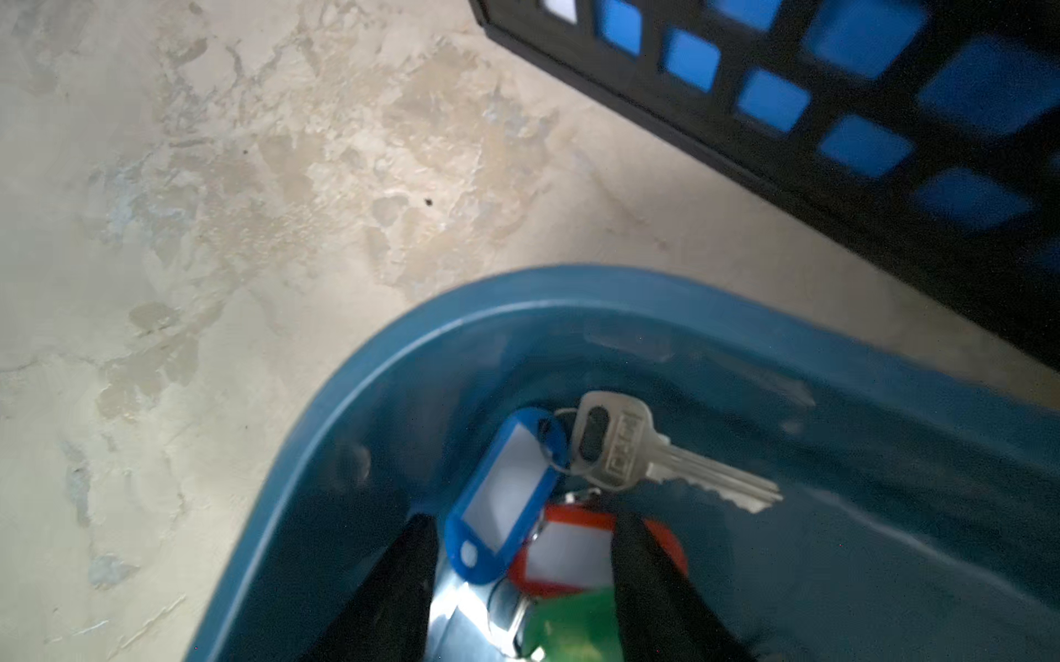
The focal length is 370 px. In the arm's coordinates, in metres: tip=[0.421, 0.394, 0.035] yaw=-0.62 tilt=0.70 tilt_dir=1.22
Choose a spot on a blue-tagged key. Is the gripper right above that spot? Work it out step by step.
Blue-tagged key: at (491, 520)
Spot straight below the gripper: (530, 532)
Gap right in the picture ≈ -0.010 m
Gap up in the picture ≈ 0.002 m
Picture right, in the arm's axes = (cos(yaw), sin(yaw)) = (cos(-0.62), sin(-0.62)) = (0.814, -0.581)
Picture up, in the arm's axes = (-sin(yaw), cos(yaw)) = (0.581, 0.814)
Move = gap right · picture right + gap up · picture up = -0.010 · (0.814, -0.581) + 0.002 · (0.581, 0.814) = (-0.007, 0.007) m
Target = tip + move = (0.421, 0.394) + (-0.007, 0.007) = (0.414, 0.401) m
Distance to move = √((-0.007)² + 0.007²) = 0.010 m
Lined up (within 0.02 m)? 0.010 < 0.02, so yes
